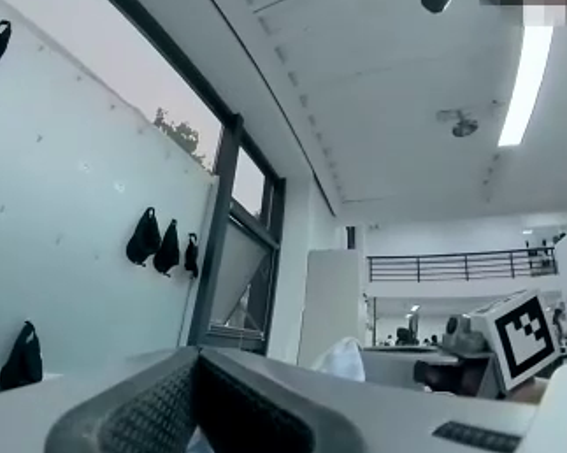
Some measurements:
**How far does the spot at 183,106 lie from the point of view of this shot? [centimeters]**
142.7 centimeters

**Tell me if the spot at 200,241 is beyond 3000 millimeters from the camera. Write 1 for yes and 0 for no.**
0

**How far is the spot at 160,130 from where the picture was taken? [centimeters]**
120.4 centimeters

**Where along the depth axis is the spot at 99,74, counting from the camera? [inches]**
33.8 inches

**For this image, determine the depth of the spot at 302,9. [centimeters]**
141.2 centimeters

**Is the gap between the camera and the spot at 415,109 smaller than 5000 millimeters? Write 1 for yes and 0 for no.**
1

